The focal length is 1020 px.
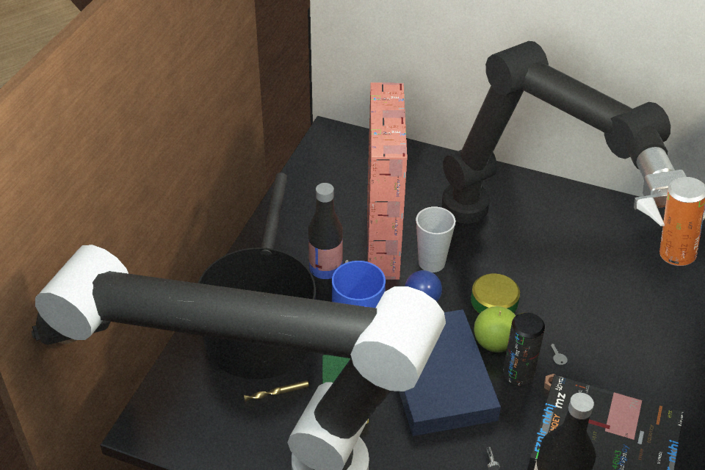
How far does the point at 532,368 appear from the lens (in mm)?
1678

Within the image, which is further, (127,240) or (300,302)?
(127,240)

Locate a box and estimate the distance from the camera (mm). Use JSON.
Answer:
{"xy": [452, 384], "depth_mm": 1660}

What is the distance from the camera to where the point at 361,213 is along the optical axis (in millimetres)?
2000

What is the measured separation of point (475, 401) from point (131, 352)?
717 mm

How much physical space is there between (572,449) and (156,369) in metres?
0.73

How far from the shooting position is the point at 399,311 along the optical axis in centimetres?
127.6

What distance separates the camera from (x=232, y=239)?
2.33 m

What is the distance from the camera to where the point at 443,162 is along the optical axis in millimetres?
1936

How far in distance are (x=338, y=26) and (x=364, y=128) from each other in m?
0.25

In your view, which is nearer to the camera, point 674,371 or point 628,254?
point 674,371

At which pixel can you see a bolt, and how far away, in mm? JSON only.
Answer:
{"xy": [492, 463], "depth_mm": 1581}

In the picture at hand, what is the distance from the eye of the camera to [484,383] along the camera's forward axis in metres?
1.66

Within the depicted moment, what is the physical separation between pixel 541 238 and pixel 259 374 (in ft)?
2.03

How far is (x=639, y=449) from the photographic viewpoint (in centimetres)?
155.2

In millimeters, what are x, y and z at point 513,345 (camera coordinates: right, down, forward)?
(260, 178, 1645)

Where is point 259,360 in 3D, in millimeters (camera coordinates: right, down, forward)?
(-153, 207, 1676)

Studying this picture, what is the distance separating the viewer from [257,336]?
4.348ft
